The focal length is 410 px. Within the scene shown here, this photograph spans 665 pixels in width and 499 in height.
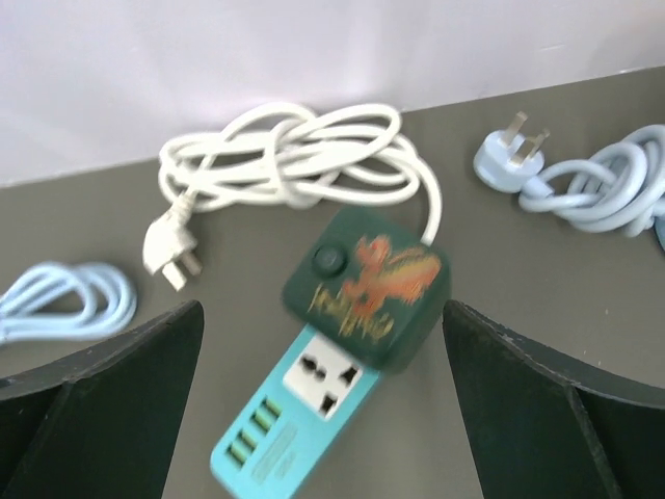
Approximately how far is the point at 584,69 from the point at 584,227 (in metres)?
0.108

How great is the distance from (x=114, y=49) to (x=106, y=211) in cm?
14.1

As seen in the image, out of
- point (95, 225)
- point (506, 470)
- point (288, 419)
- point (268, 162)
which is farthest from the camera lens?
point (95, 225)

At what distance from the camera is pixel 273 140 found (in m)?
0.248

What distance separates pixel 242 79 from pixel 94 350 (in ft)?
0.642

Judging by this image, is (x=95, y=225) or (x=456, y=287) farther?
(x=95, y=225)

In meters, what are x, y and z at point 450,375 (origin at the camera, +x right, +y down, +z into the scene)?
(0.068, 0.071, 0.234)

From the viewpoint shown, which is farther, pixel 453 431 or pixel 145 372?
pixel 453 431

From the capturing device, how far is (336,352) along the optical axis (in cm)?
22.0

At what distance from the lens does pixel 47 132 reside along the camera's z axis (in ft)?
0.918

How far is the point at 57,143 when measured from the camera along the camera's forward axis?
294 millimetres

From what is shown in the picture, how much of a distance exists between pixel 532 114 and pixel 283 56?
163mm

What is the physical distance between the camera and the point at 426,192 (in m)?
0.265

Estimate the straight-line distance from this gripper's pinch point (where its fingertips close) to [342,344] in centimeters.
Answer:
2.3

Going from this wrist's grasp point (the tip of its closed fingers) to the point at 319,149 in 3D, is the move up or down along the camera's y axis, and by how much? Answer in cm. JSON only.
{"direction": "up", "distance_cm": 8.6}

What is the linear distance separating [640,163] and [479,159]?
8.0 cm

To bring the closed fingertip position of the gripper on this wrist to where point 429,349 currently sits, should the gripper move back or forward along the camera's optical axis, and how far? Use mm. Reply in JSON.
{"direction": "forward", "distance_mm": 91}

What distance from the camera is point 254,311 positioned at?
0.883 feet

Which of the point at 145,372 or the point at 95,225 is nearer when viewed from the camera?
the point at 145,372

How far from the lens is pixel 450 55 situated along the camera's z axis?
0.771ft

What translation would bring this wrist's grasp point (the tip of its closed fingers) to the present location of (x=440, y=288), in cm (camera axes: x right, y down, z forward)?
(4.7, -0.6, 1.4)

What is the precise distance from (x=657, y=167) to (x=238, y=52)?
22.1cm

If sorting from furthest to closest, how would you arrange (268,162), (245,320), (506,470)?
(245,320) → (268,162) → (506,470)

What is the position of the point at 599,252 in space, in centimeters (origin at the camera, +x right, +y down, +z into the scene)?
(15.5, -0.1, 23.4)

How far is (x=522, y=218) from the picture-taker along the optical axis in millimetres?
248

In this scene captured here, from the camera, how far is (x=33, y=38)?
8.04 inches

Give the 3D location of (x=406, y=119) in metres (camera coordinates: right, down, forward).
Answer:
(0.052, -0.093, 0.282)
